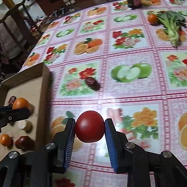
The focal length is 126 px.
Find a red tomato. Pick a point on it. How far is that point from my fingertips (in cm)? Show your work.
Where the fingertips would meet: at (90, 124), depth ≈ 12.9 cm
Red tomato: at (90, 126), depth ≈ 11.2 cm
Ahead = object depth − fingertip depth = 11.2 − 12.9 = -1.7 cm
Right of the fingertips ≈ 0.0 cm
Down from the fingertips ≈ -0.3 cm
Straight-line distance = √(ahead² + right² + down²) = √((-1.7)² + 0.0² + (-0.3)²) = 1.7 cm
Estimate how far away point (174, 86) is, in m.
0.195
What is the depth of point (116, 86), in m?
0.248
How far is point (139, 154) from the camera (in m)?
0.070
